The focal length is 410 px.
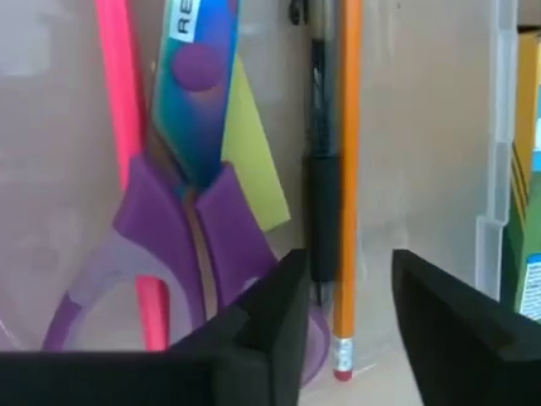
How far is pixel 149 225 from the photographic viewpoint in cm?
9.3

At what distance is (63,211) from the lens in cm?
10.7

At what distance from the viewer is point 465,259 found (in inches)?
6.05

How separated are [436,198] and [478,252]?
0.034 metres

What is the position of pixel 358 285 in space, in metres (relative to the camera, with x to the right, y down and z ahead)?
(0.031, 0.029, 0.142)

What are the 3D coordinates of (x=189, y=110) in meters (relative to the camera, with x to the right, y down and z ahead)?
(-0.017, -0.020, 0.090)

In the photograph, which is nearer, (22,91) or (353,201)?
(22,91)

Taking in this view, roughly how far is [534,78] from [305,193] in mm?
71

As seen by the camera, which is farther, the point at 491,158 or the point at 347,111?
the point at 491,158

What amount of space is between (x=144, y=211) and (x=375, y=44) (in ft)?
0.255

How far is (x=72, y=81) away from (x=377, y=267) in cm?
10.7

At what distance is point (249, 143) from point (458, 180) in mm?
82

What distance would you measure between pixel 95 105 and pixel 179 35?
1.20 inches

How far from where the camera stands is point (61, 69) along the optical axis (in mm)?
97

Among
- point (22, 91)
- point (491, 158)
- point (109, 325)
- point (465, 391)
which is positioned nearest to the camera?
point (465, 391)

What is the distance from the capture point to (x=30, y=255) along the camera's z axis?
0.108 metres

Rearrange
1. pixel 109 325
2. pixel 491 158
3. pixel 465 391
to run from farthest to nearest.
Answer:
1. pixel 491 158
2. pixel 109 325
3. pixel 465 391

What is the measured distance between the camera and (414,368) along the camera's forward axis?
87mm

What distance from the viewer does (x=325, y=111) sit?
11.0 cm

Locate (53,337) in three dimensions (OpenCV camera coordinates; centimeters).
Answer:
(-4.9, 3.1, 9.9)

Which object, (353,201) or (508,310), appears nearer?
(508,310)

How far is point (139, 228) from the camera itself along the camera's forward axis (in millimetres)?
92

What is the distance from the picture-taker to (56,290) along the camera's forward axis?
11.3 centimetres
